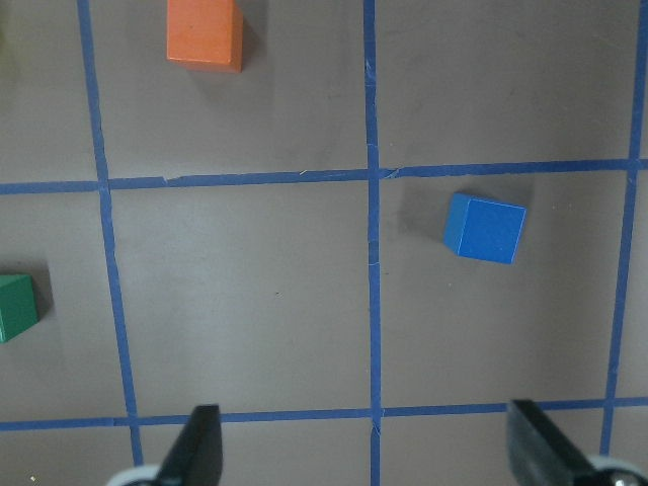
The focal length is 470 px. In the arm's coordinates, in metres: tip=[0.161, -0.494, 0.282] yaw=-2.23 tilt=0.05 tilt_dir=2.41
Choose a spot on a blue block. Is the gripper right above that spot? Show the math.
Blue block: pixel (482, 227)
Going straight down, the gripper lands at: (340, 262)
Gap right in the picture ≈ 0.116 m
Gap up in the picture ≈ 0.037 m
Picture right, in the arm's axes = (cos(yaw), sin(yaw)) = (cos(-2.23), sin(-2.23)) = (-0.612, -0.790)
Picture up, in the arm's axes = (-sin(yaw), cos(yaw)) = (0.790, -0.612)
Move = gap right × picture right + gap up × picture up = 0.116 × (-0.612, -0.790) + 0.037 × (0.790, -0.612) = (-0.042, -0.114) m
Goal = tip + move = (0.161, -0.494) + (-0.042, -0.114) = (0.119, -0.608) m
Distance to move = √((-0.042)² + (-0.114)²) = 0.121 m
Lined up (within 0.02 m)? 0.121 ≥ 0.02, so no
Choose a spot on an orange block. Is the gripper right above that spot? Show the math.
Orange block: pixel (204, 27)
Going straight down, the gripper lands at: (340, 262)
Gap right in the picture ≈ -0.102 m
Gap up in the picture ≈ 0.195 m
Picture right, in the arm's axes = (cos(yaw), sin(yaw)) = (cos(-2.23), sin(-2.23)) = (-0.612, -0.790)
Picture up, in the arm's axes = (-sin(yaw), cos(yaw)) = (0.790, -0.612)
Move = gap right × picture right + gap up × picture up = -0.102 × (-0.612, -0.790) + 0.195 × (0.790, -0.612) = (0.216, -0.039) m
Goal = tip + move = (0.161, -0.494) + (0.216, -0.039) = (0.377, -0.533) m
Distance to move = √(0.216² + (-0.039)²) = 0.219 m
Lined up (within 0.02 m)? 0.219 ≥ 0.02, so no
